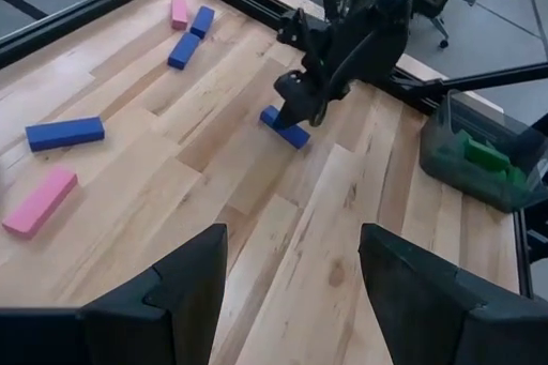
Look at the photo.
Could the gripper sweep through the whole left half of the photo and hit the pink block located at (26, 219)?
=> Yes.
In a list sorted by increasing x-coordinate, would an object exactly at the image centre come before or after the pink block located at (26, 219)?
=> After.
